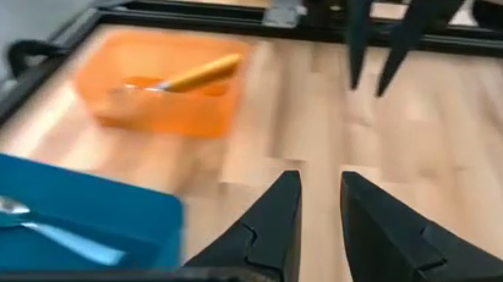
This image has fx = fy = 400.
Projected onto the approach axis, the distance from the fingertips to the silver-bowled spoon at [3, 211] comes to 214 mm.
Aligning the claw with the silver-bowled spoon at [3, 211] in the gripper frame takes 272 mm left and 150 mm down.
